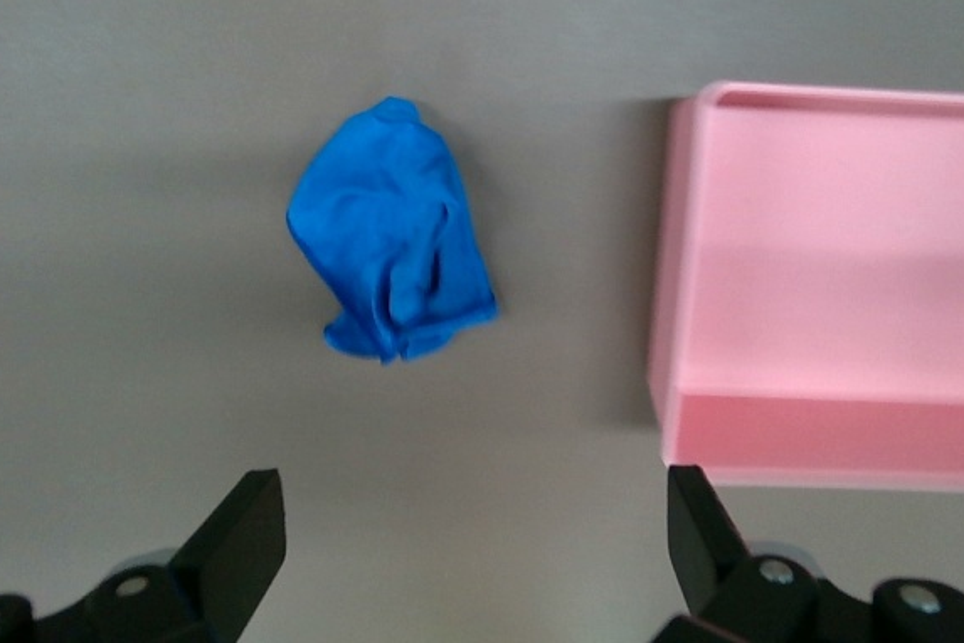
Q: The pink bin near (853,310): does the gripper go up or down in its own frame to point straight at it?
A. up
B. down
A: B
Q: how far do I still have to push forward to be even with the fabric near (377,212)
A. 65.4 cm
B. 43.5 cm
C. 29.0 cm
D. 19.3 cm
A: C
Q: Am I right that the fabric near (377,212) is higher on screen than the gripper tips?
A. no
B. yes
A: B
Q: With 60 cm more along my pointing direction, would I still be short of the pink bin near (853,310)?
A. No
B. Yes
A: A
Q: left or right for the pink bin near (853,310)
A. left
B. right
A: B
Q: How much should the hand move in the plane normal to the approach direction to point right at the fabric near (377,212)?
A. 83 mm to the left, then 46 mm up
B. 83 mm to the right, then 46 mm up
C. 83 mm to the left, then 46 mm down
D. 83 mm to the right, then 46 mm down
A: A
